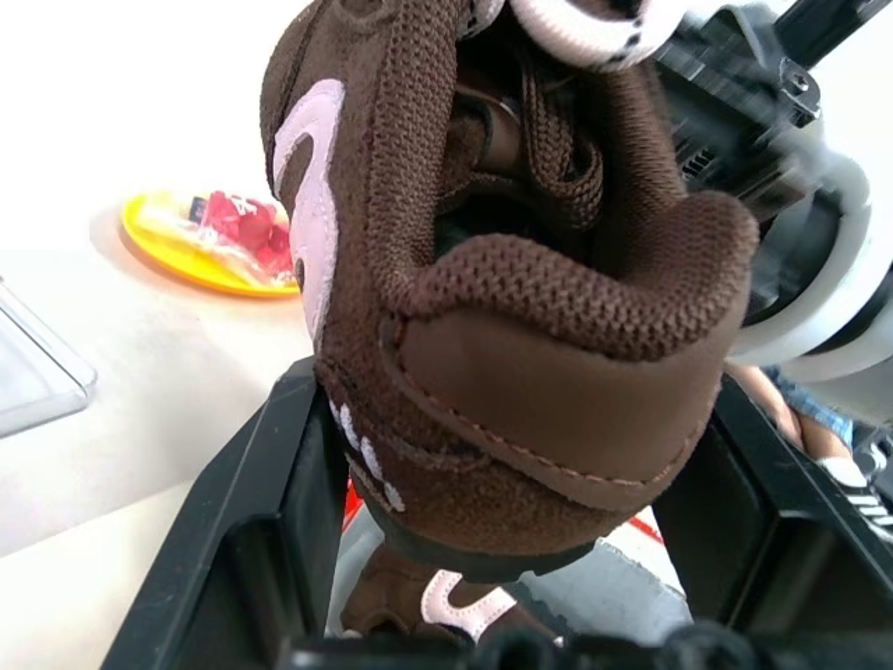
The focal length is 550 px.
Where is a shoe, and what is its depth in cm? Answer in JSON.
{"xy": [525, 300], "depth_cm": 5.3}
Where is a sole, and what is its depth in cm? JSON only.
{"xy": [482, 568], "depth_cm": 7.5}
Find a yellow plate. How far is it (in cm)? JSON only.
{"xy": [187, 261], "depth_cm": 45.2}
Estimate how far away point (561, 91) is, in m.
0.07
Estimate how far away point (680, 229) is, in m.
0.06
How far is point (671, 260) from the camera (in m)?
0.06
